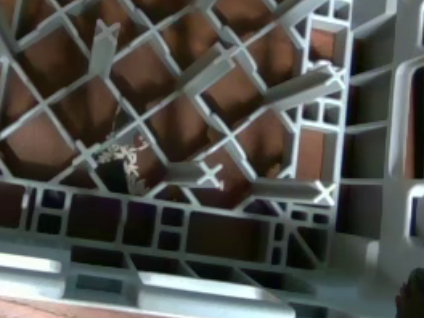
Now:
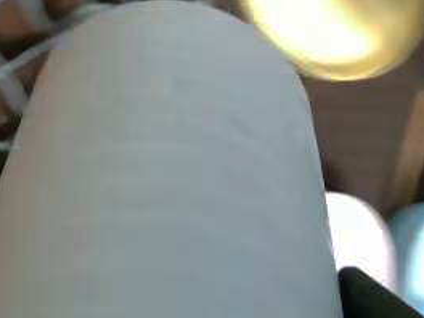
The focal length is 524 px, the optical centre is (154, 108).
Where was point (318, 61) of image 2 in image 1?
out of view
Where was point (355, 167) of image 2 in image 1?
out of view
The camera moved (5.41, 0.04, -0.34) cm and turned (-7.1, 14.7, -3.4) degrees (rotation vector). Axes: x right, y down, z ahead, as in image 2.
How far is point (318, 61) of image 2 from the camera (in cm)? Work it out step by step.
Match in image 1: out of view, so can't triangulate
Estimated depth ~ 41.1 cm
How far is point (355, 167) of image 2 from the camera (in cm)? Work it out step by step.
Match in image 1: out of view, so can't triangulate
Estimated depth ~ 43.3 cm
